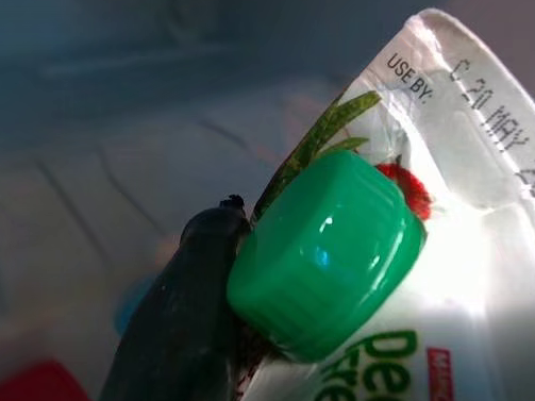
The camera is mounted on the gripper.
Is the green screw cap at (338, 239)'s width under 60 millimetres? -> Yep.
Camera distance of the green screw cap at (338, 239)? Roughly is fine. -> Roughly 2 inches.
